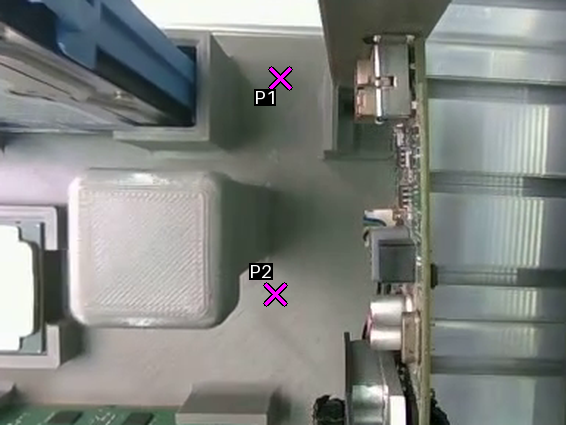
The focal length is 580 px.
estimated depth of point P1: 243 millimetres
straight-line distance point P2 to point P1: 90 millimetres
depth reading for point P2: 246 millimetres
